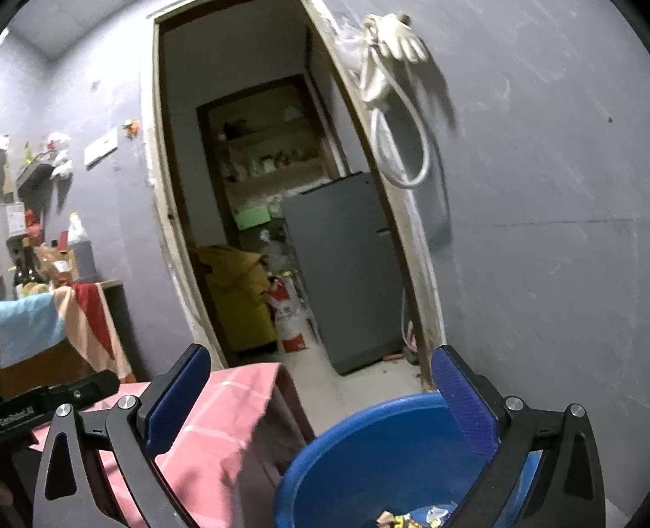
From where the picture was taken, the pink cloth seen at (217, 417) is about 227 mm away.
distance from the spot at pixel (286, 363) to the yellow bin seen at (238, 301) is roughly 508 mm
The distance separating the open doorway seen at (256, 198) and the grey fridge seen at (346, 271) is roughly 1150 mm.
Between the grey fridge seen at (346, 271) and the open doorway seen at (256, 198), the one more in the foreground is the grey fridge.
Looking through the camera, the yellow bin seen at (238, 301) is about 1633 mm away.
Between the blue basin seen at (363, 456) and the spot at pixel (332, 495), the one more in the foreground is the spot at pixel (332, 495).
